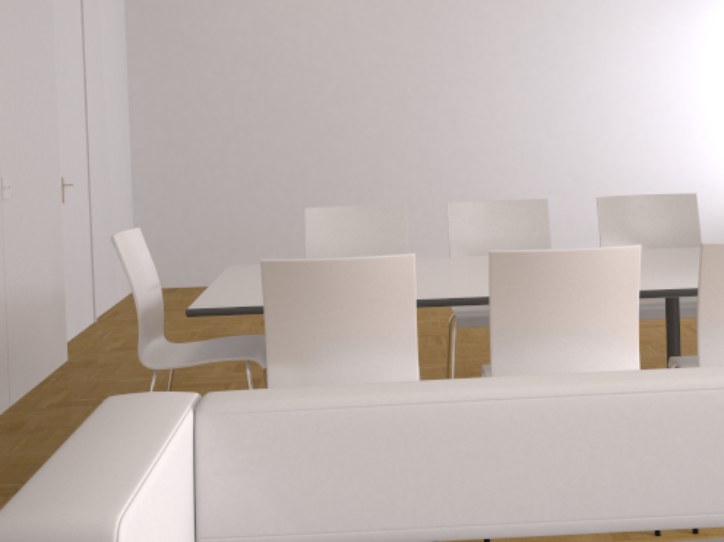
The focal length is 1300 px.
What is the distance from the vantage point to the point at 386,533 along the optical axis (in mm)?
2366

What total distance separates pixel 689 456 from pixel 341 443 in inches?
24.8

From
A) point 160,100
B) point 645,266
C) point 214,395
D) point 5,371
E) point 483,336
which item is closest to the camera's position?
point 214,395

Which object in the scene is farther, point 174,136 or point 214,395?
point 174,136

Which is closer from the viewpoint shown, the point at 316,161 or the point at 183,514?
the point at 183,514

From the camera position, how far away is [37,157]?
275 inches

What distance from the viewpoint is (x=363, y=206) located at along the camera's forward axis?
6.05 metres

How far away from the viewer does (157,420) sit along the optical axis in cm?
230

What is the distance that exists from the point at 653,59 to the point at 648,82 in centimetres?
19

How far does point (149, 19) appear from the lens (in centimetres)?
1025

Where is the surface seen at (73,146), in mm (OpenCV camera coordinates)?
(-1841, -802, 8404)

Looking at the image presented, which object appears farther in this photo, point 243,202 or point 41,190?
point 243,202

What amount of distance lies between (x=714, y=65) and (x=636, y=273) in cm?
673

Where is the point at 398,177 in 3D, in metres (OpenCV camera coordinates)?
(0.29, -0.75, 10.38)

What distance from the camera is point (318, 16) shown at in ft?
33.5

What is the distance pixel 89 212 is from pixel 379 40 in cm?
280

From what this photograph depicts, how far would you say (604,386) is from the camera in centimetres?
239

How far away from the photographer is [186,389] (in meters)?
6.66

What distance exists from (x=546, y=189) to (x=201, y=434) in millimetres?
8240

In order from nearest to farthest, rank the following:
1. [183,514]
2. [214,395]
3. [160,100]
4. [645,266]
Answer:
1. [183,514]
2. [214,395]
3. [645,266]
4. [160,100]

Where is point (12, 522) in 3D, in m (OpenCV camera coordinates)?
(-0.46, 0.33, 1.78)

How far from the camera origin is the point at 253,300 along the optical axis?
15.0 feet

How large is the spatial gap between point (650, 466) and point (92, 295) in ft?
22.8
